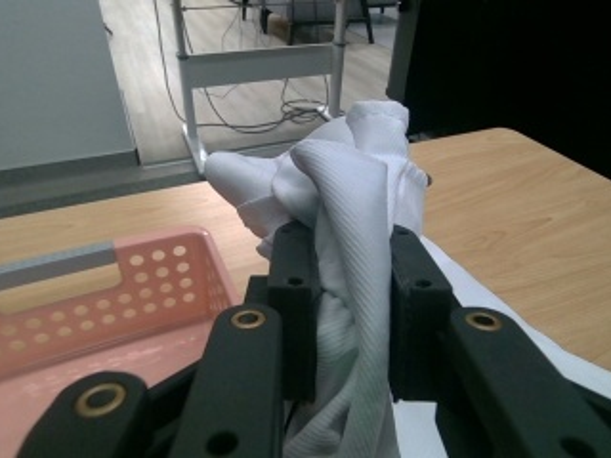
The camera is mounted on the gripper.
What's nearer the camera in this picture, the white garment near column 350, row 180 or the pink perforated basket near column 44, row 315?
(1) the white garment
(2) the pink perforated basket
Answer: (1) the white garment
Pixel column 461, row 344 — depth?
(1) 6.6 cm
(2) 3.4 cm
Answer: (1) 6.6 cm
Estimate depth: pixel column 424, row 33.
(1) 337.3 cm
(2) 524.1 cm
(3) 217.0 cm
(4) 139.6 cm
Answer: (4) 139.6 cm
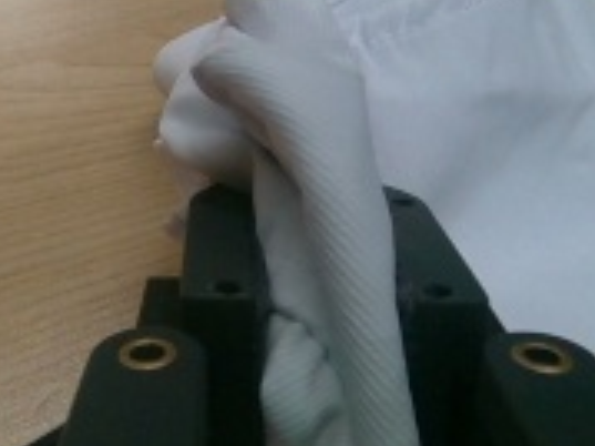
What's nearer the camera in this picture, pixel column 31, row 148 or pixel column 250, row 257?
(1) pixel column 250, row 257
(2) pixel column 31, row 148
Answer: (1) pixel column 250, row 257
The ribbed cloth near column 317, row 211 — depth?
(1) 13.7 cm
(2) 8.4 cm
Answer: (2) 8.4 cm
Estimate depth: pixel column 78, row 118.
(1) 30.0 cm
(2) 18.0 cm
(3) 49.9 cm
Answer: (2) 18.0 cm
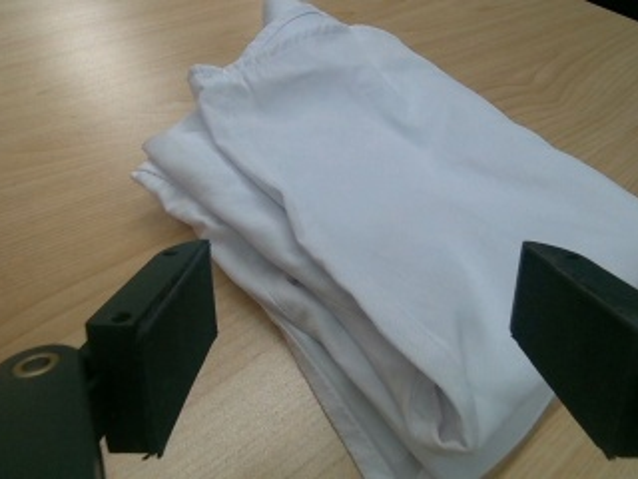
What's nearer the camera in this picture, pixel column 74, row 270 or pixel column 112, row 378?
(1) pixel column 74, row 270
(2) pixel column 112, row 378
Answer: (2) pixel column 112, row 378
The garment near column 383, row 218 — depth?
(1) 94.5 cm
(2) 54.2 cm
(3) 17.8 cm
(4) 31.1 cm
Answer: (3) 17.8 cm
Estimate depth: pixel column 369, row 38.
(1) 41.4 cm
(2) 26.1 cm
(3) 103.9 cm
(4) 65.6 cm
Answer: (2) 26.1 cm
